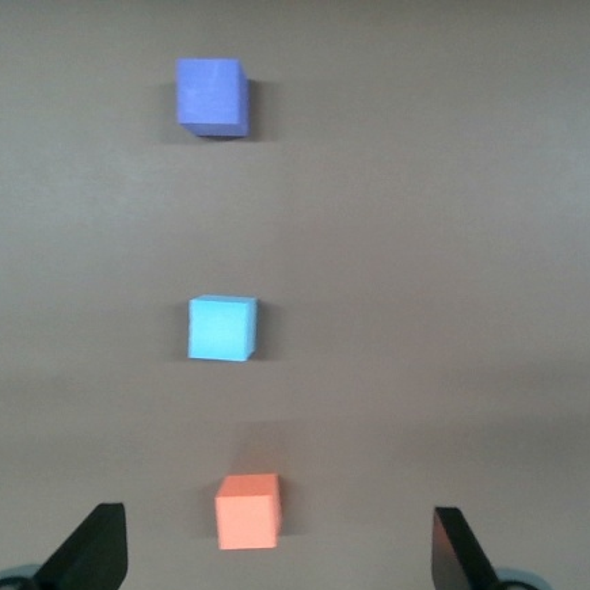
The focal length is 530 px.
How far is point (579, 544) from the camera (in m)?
0.643
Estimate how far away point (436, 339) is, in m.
0.604
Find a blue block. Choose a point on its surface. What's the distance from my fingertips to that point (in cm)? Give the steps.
Where the fingertips would meet: at (284, 518), depth ≈ 16.4 cm
Blue block: at (212, 84), depth ≈ 50.3 cm
Forward = object depth - fingertip depth = 50.3 - 16.4 = 33.9 cm
Right of the fingertips ≈ -9.2 cm
Down from the fingertips ≈ -29.4 cm
Total distance = sqrt(forward^2 + right^2 + down^2) = sqrt(33.9^2 + (-9.2)^2 + (-29.4)^2) = 45.8 cm
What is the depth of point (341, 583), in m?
0.656
